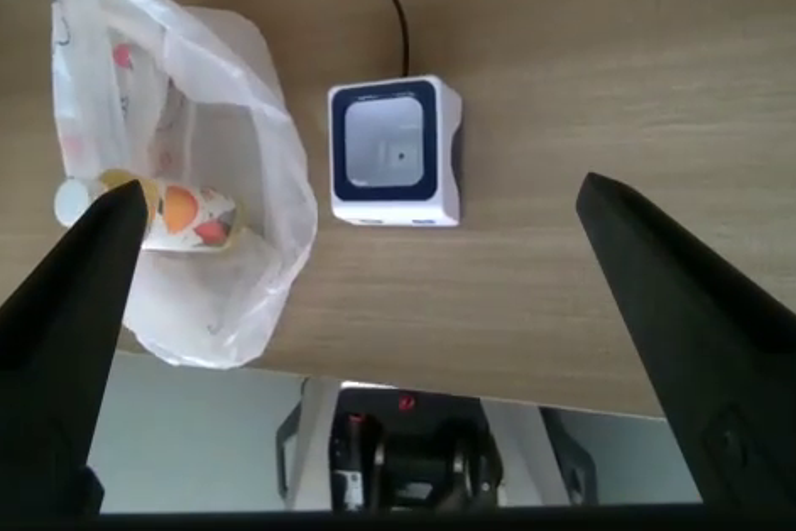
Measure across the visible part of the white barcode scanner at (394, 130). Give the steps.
Actual span: about 10.9 cm
Endpoints: (394, 80), (394, 224)
Span in pixels = 224 - 80 = 144 px
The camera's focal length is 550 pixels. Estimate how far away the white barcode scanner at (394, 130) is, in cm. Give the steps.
Distance from the camera = focal length * actual span / span in pixels = 550 * 10.9 / 144 = 41.6 cm
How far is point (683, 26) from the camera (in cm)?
38.4
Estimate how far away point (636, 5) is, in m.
0.399
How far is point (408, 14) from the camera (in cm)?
48.0
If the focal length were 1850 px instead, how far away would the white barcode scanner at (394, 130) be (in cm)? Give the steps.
Distance from the camera = focal length * actual span / span in pixels = 1850 * 10.9 / 144 = 140.0 cm
